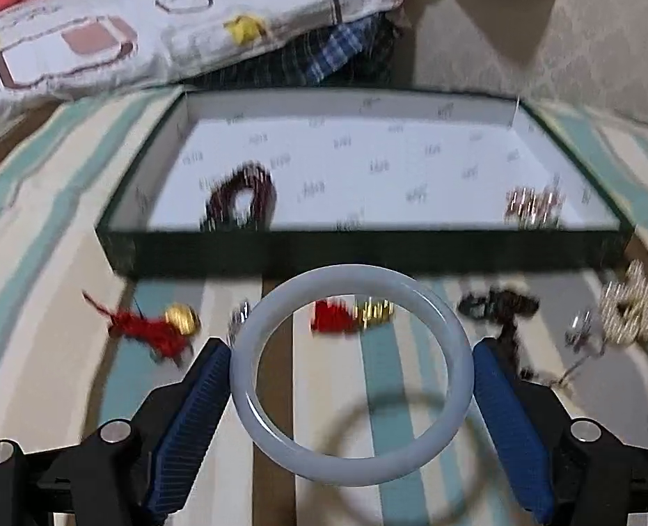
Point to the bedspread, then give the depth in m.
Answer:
(4,346), 0.191 m

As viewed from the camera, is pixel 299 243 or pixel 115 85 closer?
pixel 299 243

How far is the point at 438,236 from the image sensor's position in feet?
0.73

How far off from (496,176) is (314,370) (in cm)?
22.7

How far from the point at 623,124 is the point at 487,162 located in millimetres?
288

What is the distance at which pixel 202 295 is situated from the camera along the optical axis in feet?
0.75

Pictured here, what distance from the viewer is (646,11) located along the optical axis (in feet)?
1.84

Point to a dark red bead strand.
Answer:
[241,202]

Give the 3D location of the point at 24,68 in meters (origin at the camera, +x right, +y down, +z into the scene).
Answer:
(-0.484, -0.296, 0.507)

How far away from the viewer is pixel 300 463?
9.8 cm

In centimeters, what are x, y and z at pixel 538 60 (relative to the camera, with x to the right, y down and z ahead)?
(47.7, -45.1, 79.9)

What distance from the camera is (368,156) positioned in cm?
33.7

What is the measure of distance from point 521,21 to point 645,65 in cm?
29.7

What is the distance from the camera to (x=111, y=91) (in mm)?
565

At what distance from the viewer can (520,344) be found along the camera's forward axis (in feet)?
0.68

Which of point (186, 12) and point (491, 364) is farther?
point (186, 12)

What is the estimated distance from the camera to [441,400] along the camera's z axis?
184 mm

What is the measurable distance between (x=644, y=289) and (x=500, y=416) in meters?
0.20

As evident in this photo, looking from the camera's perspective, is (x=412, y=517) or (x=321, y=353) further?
(x=321, y=353)
